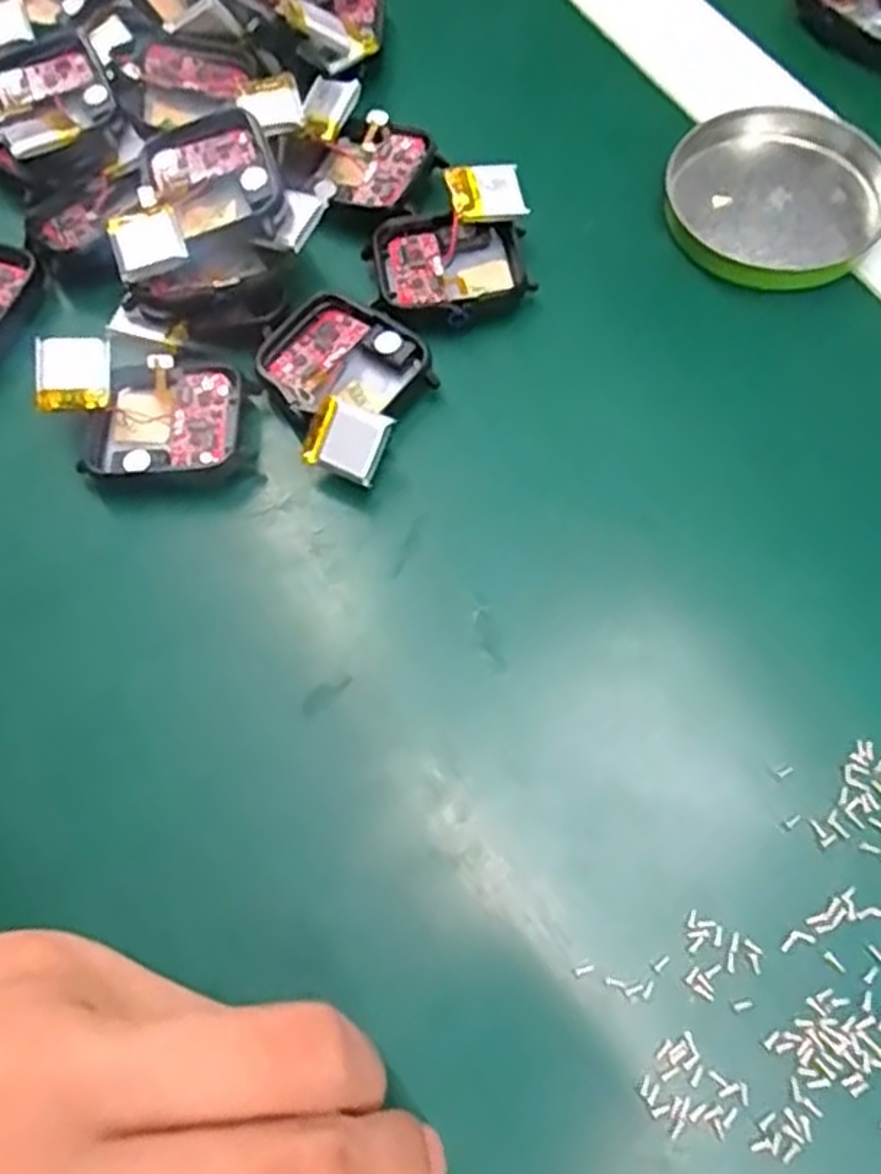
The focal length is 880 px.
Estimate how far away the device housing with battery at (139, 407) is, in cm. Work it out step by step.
Opposite edges: (35, 402), (242, 402)
Physical span ≈ 5.7 cm
Span in the image = 242 − 35 = 207 px
Depth = focal length × physical span / span in the image = 880 × 5.7 / 207 = 24.2 cm
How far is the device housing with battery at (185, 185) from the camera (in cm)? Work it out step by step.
Opposite edges: (107, 228), (276, 163)
Physical span ≈ 5.1 cm
Span in the image = √((276 − 107)² + (228 − 163)²) = 181 px
Depth = focal length × physical span / span in the image = 880 × 5.1 / 181 = 24.8 cm
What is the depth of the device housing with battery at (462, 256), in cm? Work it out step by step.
Opposite edges: (367, 249), (520, 249)
Physical span ≈ 4.5 cm
Span in the image = 520 − 367 = 153 px
Depth = focal length × physical span / span in the image = 880 × 4.5 / 153 = 25.9 cm
